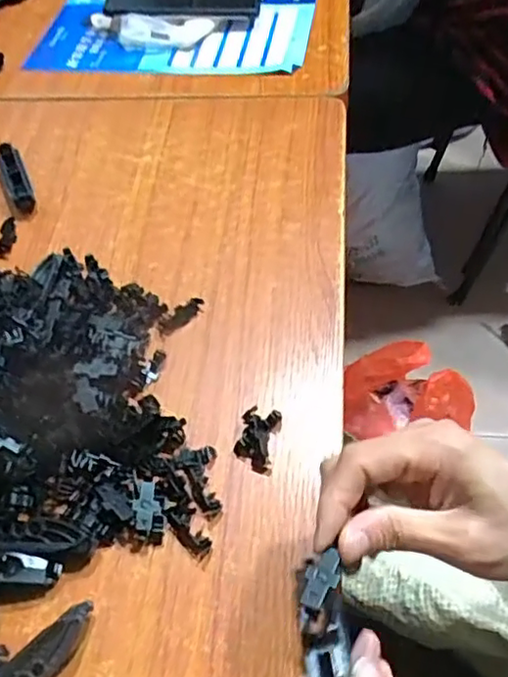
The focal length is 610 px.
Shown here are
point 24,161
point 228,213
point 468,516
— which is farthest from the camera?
point 24,161

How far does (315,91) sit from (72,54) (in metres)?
0.265

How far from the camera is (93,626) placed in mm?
311

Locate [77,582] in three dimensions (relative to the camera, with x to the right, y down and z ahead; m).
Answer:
(-0.095, 0.132, 0.325)

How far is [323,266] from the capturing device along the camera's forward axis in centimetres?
44.4

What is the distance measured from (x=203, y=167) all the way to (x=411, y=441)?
13.69 inches

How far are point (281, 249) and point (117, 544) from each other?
0.238 m

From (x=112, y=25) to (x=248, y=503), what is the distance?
54.5cm

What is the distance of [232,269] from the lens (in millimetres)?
449

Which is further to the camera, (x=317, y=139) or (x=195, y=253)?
(x=317, y=139)

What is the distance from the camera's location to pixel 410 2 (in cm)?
81.1

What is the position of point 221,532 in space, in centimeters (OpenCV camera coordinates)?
(-1.8, 10.7, 33.2)

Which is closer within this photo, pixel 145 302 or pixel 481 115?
pixel 145 302

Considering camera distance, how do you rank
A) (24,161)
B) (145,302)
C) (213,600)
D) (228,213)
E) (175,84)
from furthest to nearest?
(175,84), (24,161), (228,213), (145,302), (213,600)

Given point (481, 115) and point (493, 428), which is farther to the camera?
point (493, 428)

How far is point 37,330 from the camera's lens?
387 mm

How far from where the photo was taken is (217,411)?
0.379m

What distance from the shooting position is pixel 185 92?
581 mm

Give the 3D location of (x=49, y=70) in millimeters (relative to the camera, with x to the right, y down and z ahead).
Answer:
(-203, -266, 626)

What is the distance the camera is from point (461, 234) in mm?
1458

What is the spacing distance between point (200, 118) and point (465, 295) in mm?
744

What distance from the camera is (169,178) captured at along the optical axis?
0.515 meters

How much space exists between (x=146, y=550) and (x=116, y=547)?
1.7 cm
